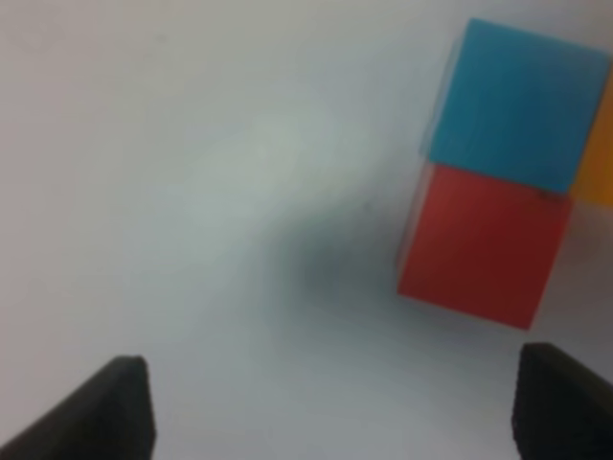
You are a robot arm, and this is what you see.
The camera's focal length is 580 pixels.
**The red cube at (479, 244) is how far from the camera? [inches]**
6.6 inches

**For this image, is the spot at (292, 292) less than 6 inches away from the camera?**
no

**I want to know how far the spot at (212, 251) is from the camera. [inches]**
8.7 inches

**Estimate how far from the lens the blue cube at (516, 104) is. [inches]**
6.4 inches

